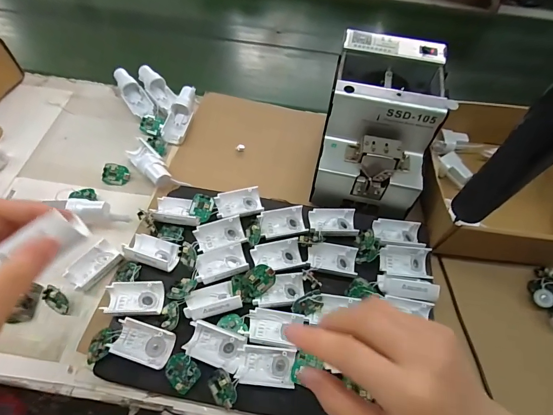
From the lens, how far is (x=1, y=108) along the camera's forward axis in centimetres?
54.2

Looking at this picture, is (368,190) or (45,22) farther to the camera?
(45,22)

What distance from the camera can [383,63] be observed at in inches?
16.22

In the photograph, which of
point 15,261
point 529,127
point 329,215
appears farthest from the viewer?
point 329,215

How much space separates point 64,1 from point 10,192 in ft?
3.063

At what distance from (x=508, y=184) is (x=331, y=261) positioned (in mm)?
190

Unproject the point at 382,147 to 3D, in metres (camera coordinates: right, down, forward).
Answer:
(0.121, -0.069, 0.383)

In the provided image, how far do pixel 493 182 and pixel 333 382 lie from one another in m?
0.217

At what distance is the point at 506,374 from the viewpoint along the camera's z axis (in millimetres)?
332

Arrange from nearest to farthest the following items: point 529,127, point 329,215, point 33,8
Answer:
1. point 529,127
2. point 329,215
3. point 33,8

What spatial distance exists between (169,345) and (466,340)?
320 millimetres

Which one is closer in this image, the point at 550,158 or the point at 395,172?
the point at 550,158

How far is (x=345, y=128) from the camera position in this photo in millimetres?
401

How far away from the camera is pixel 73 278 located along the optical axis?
1.275 feet

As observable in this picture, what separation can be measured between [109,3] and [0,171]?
2.940ft

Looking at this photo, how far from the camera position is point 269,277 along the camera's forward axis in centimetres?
36.7

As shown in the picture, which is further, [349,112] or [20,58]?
[20,58]

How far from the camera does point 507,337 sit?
1.138 feet

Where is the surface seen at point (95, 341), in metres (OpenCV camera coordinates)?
(-0.188, 0.139, 0.350)

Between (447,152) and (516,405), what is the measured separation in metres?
0.313

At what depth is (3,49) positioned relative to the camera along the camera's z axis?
1.708ft

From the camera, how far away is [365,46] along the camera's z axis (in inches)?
16.11

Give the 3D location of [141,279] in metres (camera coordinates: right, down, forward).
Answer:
(-0.151, 0.081, 0.379)
